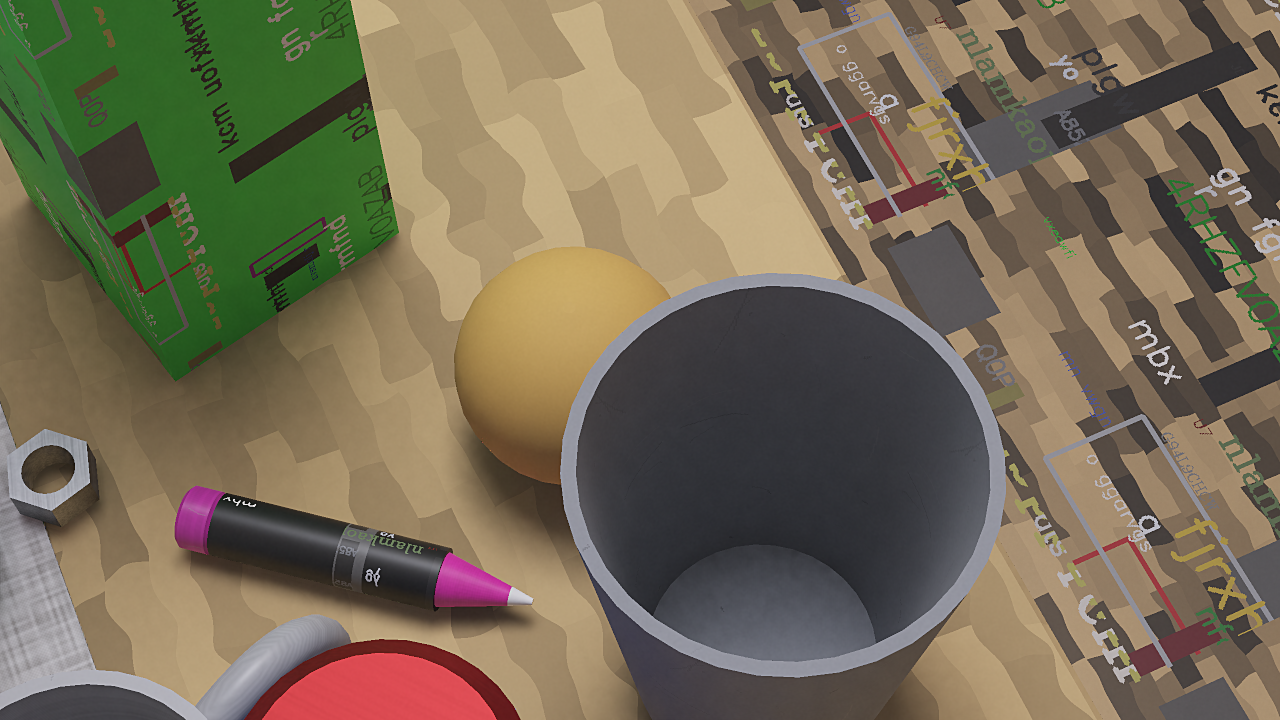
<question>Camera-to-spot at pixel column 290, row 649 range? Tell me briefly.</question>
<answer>Roughly 44.1 centimetres from the viewpoint.</answer>
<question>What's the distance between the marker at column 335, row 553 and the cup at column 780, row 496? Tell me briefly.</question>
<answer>It's about 10.5 centimetres.</answer>
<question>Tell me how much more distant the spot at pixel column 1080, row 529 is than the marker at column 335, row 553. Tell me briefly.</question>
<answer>It's 84.0 centimetres farther away.</answer>
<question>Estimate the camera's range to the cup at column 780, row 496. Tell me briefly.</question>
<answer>Roughly 50.0 centimetres from the viewpoint.</answer>
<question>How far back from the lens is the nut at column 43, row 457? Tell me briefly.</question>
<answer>52.8 centimetres from the camera.</answer>
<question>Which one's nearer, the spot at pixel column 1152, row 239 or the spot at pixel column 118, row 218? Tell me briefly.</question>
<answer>Pretty sure it's the spot at pixel column 118, row 218.</answer>
